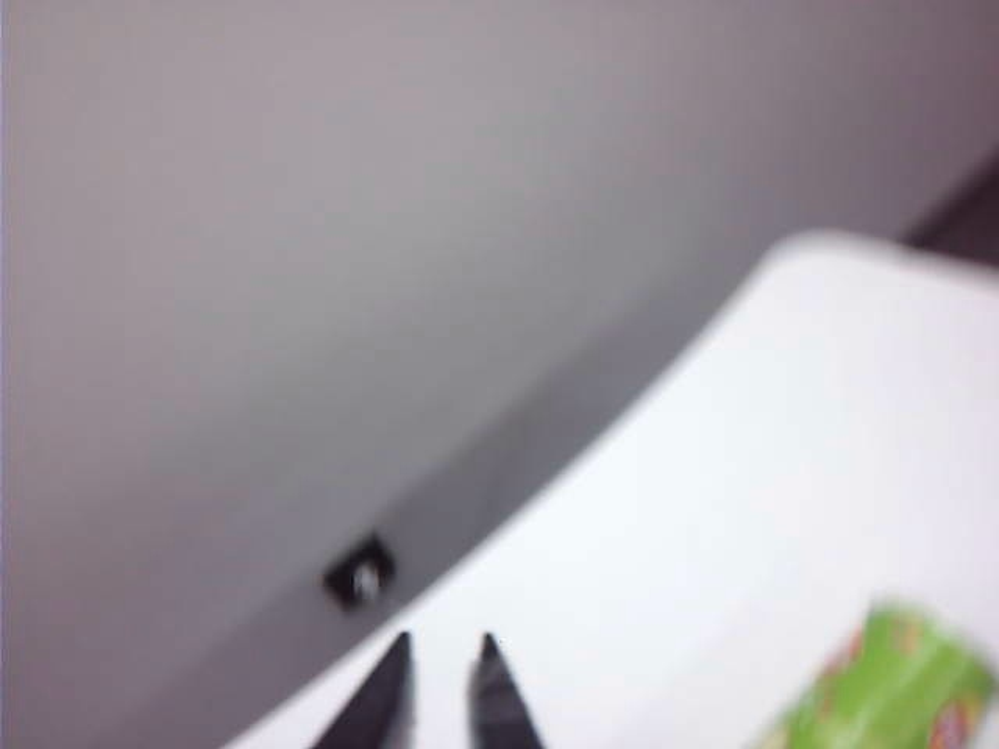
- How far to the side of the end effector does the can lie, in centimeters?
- right by 19.1 cm
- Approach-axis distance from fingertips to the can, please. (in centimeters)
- 15.6 cm
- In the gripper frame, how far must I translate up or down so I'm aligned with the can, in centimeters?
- down by 20.7 cm
